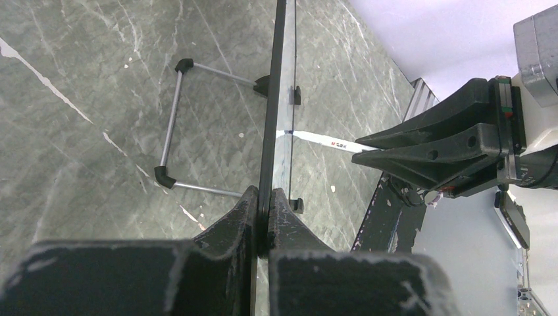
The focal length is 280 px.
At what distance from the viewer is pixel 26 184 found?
0.731 feet

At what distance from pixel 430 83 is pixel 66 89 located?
2.502 feet

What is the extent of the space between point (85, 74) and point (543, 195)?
106.6 centimetres

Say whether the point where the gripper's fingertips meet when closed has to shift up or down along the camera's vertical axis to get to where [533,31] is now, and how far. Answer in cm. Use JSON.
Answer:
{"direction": "up", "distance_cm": 8.7}

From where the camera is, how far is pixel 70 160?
0.802 feet

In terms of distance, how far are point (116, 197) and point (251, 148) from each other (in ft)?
0.526

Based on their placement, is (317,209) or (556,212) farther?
(556,212)

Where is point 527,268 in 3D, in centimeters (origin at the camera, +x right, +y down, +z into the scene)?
(67.0, 29.1, 75.5)

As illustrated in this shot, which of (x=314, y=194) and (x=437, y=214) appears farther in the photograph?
(x=437, y=214)

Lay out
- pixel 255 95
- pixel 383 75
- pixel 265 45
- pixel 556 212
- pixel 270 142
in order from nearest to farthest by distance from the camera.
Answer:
pixel 270 142 < pixel 255 95 < pixel 265 45 < pixel 383 75 < pixel 556 212

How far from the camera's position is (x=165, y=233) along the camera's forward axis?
0.886 ft

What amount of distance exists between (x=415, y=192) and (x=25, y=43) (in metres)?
0.579

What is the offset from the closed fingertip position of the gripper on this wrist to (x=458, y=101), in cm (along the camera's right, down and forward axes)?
(14.2, -6.1, 6.2)

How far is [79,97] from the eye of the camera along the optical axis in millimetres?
263

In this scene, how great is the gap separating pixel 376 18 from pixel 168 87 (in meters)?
0.568

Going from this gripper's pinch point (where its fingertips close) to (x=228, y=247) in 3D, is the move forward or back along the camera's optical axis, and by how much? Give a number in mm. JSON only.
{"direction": "back", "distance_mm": 75}

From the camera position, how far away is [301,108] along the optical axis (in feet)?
1.428

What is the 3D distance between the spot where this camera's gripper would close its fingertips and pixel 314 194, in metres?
0.254

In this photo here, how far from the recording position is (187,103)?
12.85 inches

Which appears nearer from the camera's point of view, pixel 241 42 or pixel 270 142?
pixel 270 142

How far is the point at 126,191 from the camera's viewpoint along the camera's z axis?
0.262 meters

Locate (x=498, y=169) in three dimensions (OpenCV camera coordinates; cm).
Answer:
(15.1, 0.7, 19.2)

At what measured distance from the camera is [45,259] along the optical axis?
0.033m

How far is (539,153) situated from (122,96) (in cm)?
36.1

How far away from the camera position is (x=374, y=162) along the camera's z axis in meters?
0.277

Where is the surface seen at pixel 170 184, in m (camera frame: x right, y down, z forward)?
(-0.108, 0.024, 0.284)

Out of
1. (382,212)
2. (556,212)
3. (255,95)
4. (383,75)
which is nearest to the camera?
(255,95)
